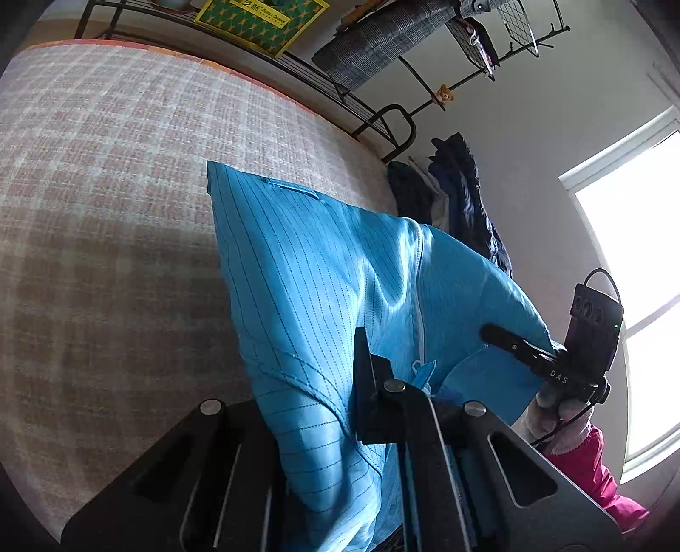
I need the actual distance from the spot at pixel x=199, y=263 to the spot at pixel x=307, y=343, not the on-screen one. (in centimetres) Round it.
~16 centimeters.
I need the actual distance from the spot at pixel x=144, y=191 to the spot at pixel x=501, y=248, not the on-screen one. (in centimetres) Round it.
~74 centimeters.
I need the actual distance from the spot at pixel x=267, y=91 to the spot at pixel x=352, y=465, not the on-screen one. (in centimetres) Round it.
~51 centimeters.
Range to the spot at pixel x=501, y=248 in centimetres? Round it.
~60 centimeters.
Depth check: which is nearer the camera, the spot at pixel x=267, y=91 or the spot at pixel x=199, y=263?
The spot at pixel x=199, y=263.
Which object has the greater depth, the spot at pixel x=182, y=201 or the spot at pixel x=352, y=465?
The spot at pixel x=182, y=201.
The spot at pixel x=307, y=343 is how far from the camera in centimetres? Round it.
~7 centimeters.
